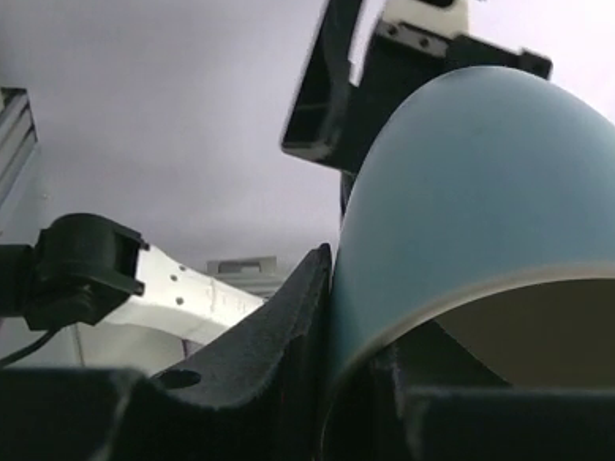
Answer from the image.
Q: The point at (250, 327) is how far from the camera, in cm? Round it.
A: Somewhere near 10 cm.
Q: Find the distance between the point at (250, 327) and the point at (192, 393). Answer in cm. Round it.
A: About 3 cm apart.
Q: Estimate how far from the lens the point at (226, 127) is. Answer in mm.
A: The depth is 812 mm.
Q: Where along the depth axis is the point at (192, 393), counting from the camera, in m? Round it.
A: Maybe 0.07 m.
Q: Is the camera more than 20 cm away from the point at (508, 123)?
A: no
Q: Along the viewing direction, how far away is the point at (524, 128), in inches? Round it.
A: It's 4 in away.
